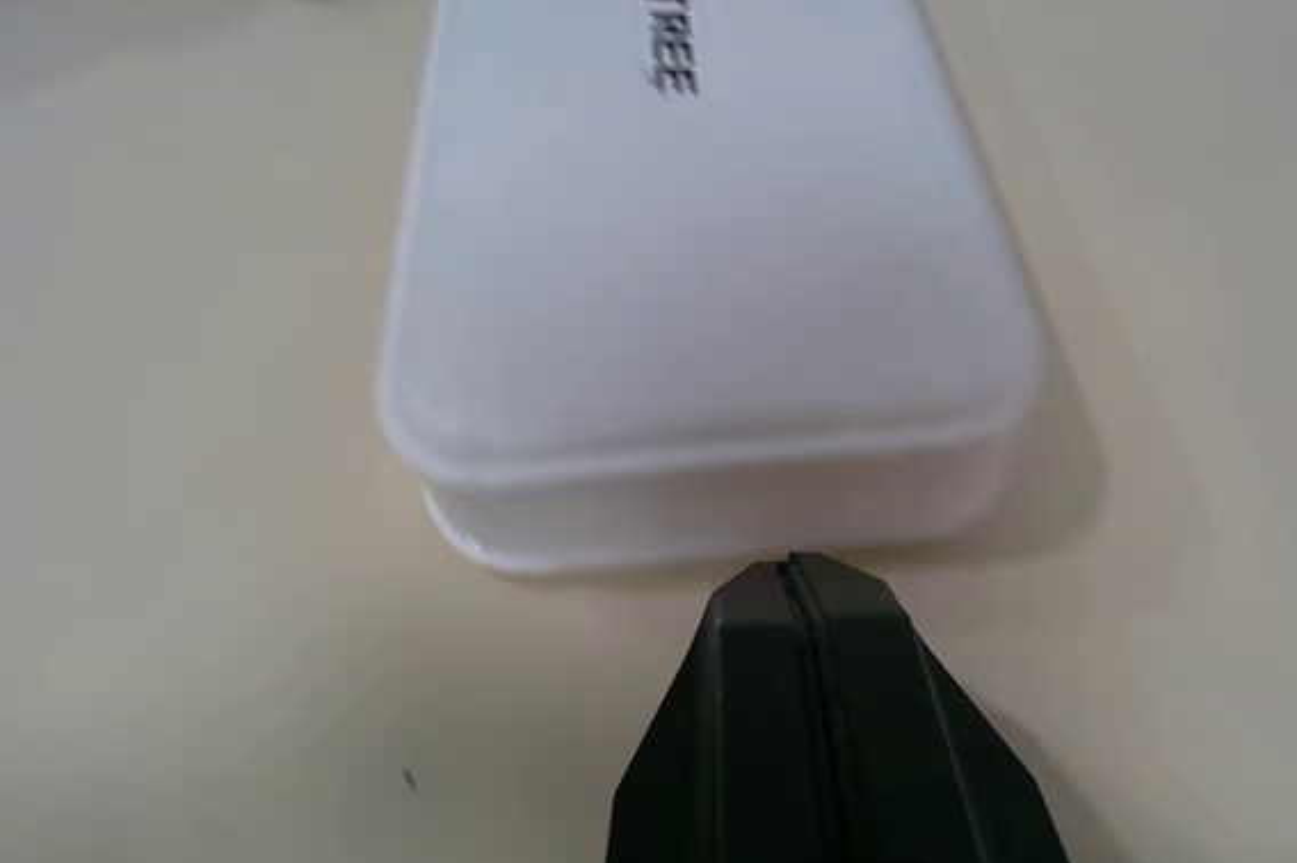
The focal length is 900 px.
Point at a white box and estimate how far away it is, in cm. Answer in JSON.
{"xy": [656, 384], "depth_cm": 9.3}
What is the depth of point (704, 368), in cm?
9.4
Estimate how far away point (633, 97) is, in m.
0.119
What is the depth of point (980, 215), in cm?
10.7
